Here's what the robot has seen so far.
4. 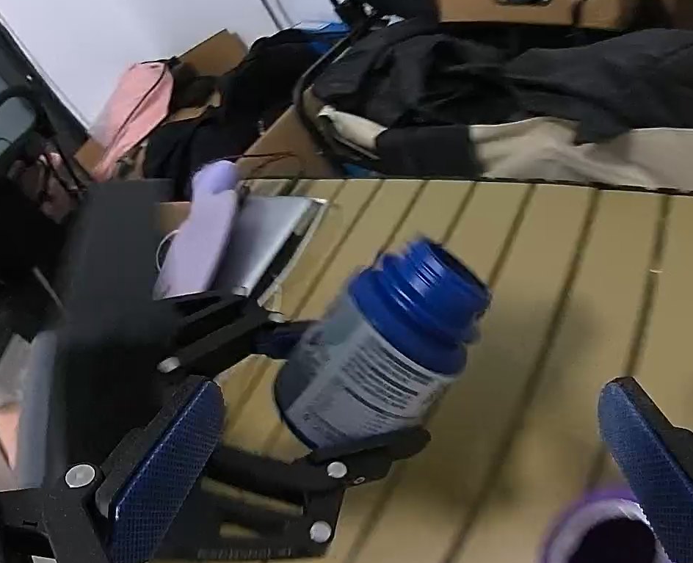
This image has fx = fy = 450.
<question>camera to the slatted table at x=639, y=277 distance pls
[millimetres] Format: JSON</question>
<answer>{"answer_mm": 251}</answer>
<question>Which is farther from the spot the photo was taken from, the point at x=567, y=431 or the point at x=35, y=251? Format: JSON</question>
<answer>{"answer": "point at x=35, y=251"}</answer>
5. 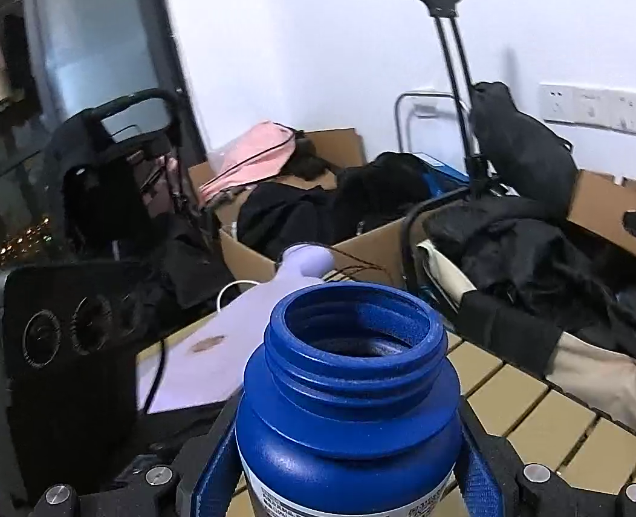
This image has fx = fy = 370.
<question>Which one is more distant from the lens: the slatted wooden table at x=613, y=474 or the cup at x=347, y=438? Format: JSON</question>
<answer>{"answer": "slatted wooden table"}</answer>
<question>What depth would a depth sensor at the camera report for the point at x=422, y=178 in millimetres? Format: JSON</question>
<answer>{"answer_mm": 785}</answer>
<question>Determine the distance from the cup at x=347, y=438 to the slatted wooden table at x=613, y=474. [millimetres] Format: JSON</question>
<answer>{"answer_mm": 269}</answer>
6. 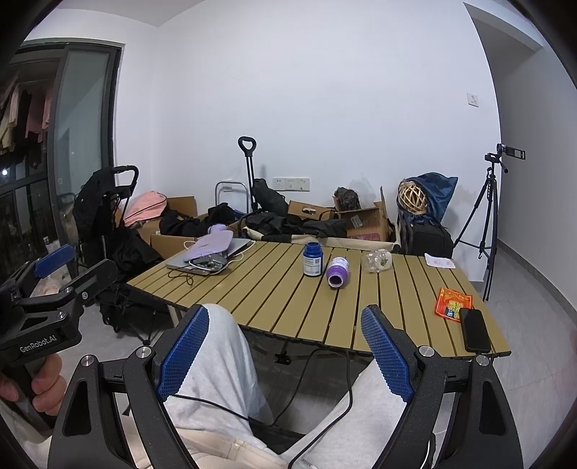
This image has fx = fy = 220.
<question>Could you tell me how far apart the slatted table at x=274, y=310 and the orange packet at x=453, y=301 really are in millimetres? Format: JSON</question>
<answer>{"answer_mm": 487}</answer>
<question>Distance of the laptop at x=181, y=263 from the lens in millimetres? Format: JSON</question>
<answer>{"answer_mm": 746}</answer>
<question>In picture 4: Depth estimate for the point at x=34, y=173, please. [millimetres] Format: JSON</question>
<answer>{"answer_mm": 963}</answer>
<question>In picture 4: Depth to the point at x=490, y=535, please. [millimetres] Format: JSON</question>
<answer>{"answer_mm": 216}</answer>
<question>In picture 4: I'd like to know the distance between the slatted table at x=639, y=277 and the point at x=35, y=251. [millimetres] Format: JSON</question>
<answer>{"answer_mm": 1197}</answer>
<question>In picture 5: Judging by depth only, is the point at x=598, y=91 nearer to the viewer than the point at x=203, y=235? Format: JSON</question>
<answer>{"answer": true}</answer>
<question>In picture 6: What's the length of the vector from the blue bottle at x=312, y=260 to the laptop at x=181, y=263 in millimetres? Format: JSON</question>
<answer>{"answer_mm": 465}</answer>
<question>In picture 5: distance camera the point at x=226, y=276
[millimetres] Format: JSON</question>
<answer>{"answer_mm": 921}</answer>
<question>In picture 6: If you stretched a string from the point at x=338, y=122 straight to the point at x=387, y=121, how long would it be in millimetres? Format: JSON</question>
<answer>{"answer_mm": 304}</answer>
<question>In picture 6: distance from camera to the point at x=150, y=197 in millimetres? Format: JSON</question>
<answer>{"answer_mm": 1563}</answer>
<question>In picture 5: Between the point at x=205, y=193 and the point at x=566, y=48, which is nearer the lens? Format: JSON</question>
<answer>{"answer": "point at x=566, y=48"}</answer>
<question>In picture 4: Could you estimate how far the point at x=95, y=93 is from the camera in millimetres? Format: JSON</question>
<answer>{"answer_mm": 1413}</answer>
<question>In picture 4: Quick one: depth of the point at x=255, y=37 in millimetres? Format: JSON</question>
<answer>{"answer_mm": 1157}</answer>
